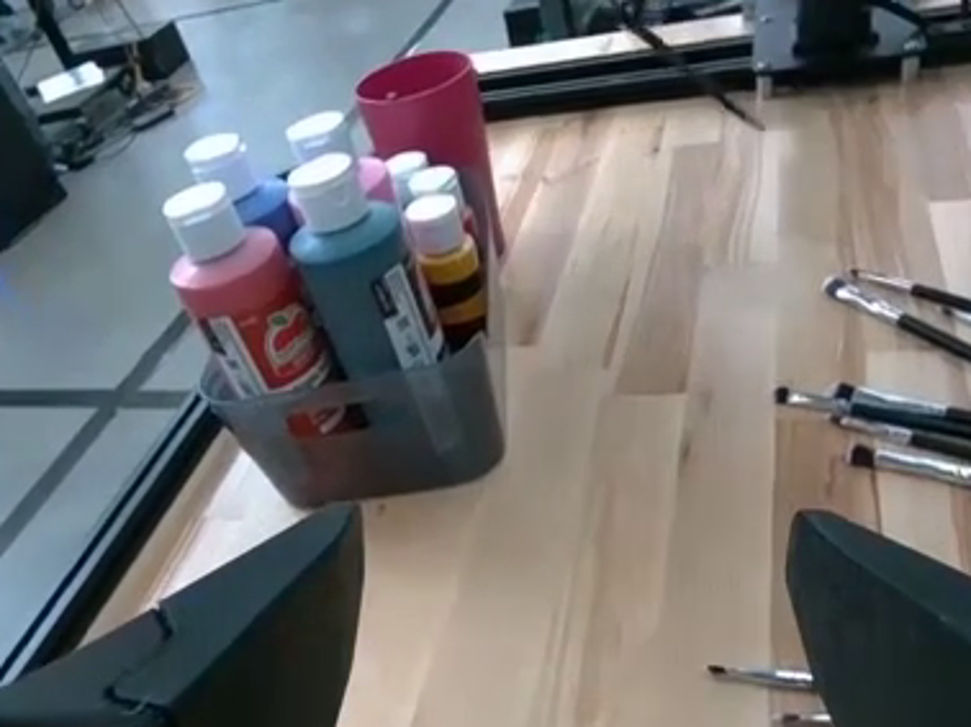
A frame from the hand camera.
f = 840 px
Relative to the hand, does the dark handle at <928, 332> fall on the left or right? right
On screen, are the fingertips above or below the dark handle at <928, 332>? below
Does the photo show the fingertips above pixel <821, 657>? yes
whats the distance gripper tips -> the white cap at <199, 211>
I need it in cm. ~29 centimetres
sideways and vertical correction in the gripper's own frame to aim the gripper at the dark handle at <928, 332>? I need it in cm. right 20 centimetres, down 5 centimetres
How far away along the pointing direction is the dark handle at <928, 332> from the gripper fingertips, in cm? ~31 centimetres
